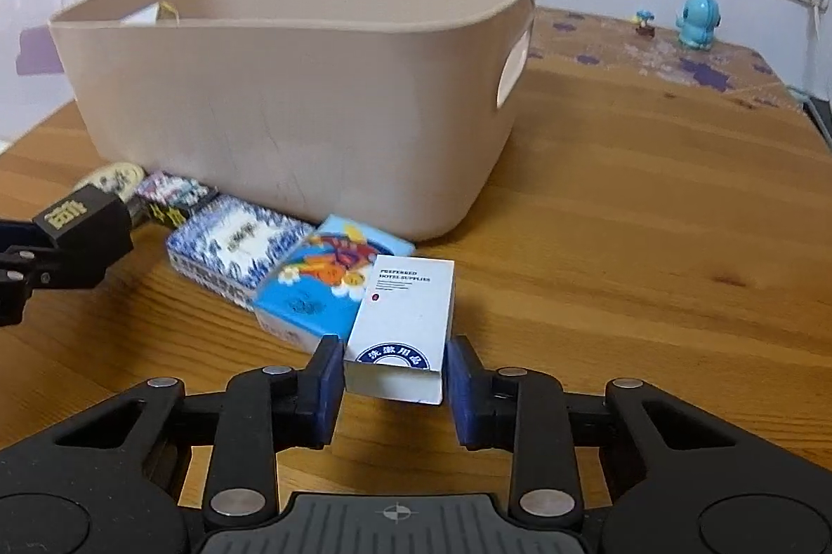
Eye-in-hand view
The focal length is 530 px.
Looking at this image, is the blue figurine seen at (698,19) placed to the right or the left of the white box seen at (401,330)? Right
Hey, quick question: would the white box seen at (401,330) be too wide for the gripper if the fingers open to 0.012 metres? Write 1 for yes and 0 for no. 1
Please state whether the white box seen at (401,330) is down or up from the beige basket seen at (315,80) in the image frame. Down
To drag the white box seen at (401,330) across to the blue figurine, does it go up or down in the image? Up
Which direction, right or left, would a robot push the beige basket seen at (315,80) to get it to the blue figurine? Right
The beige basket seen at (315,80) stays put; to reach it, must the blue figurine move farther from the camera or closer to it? Closer
